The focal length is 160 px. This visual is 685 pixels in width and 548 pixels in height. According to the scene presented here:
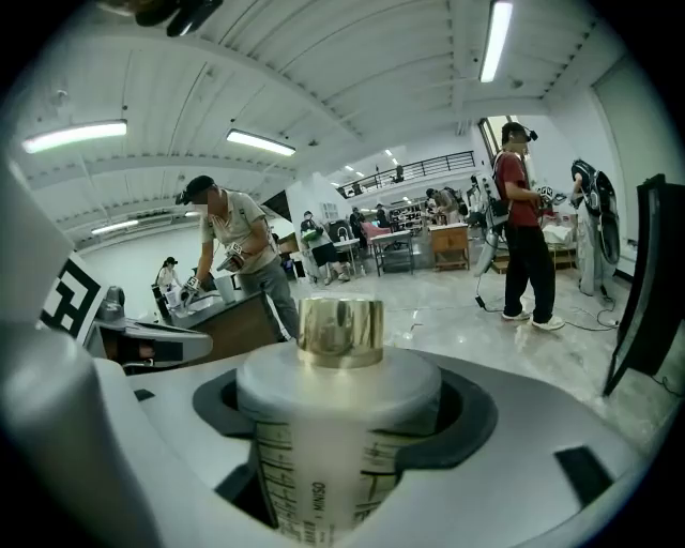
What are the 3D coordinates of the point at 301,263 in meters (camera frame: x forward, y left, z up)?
(3.776, 0.938, 0.142)

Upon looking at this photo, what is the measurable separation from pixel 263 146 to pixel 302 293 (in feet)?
8.445

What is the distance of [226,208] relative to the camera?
941mm

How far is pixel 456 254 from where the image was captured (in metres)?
2.467

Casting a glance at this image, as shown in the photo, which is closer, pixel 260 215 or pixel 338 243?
pixel 260 215

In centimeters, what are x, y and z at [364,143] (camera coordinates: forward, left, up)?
(276.0, -47.7, 253.7)

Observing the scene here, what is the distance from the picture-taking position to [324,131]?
2317 millimetres

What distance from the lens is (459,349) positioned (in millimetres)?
939

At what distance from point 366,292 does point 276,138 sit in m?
2.976

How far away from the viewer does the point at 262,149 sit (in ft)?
7.753

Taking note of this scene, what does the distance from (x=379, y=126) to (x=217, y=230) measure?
3.222 metres

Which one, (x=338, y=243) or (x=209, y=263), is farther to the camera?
(x=338, y=243)

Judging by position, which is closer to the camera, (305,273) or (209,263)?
(209,263)

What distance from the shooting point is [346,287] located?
112.96 inches

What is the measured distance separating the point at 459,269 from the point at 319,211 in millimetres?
3179

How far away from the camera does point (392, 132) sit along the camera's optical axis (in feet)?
8.262

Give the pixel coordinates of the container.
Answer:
[339, 398]

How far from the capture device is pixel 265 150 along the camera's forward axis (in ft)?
7.975
